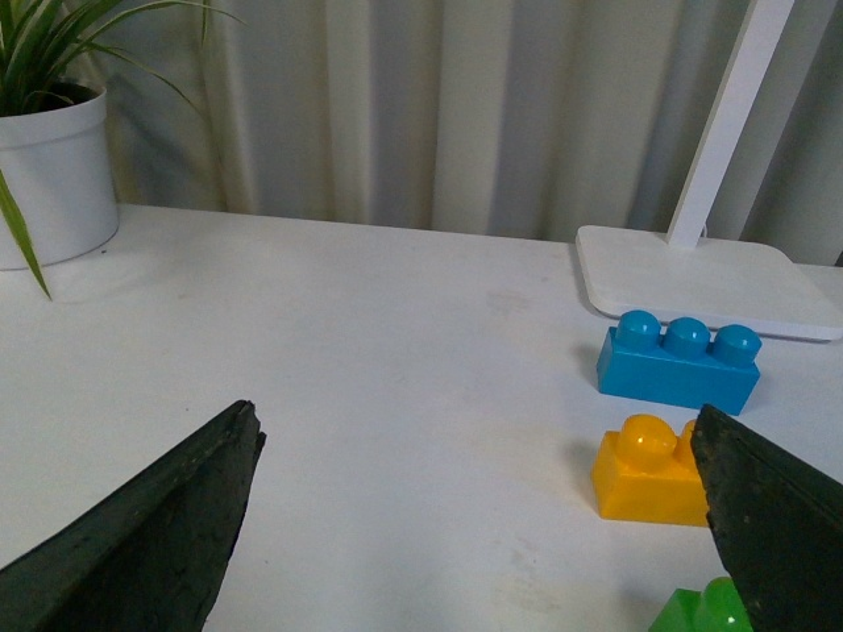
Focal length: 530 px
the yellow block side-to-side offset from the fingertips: Right: 0.105 m.
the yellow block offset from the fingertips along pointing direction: 0.113 m.
